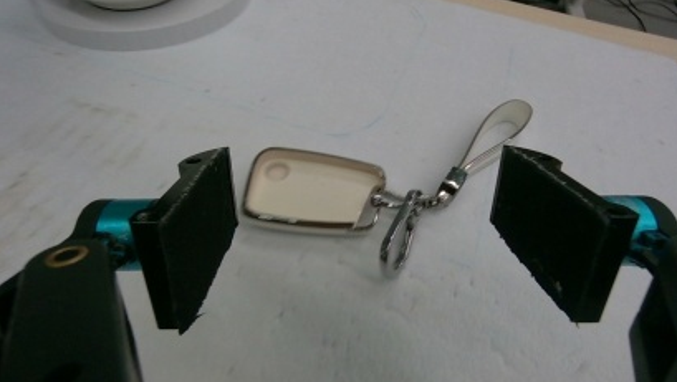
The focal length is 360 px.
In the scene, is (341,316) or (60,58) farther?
(60,58)

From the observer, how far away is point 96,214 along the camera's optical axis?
80mm

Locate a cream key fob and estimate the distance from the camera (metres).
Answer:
(312, 192), 0.175 metres

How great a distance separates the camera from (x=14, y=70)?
9.36 inches

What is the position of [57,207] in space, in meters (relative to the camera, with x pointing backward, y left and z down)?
(-0.178, 0.141, 0.008)

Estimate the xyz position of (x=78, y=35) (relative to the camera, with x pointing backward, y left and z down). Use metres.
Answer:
(-0.252, 0.185, -0.111)

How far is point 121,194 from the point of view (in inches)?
7.25

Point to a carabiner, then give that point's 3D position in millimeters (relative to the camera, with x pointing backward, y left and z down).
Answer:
[399, 230], at (-164, -28, 18)

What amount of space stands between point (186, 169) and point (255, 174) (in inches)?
3.23

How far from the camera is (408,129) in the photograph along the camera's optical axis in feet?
0.729

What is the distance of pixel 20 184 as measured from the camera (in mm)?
185

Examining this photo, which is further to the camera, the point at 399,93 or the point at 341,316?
the point at 399,93

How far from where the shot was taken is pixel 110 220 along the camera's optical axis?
0.259ft

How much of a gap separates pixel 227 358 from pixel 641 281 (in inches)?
7.52

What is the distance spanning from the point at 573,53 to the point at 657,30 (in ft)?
6.129

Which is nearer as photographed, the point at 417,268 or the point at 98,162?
the point at 417,268

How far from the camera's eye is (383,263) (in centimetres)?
16.0

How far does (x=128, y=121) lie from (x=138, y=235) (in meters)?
0.177

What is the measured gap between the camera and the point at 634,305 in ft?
0.537
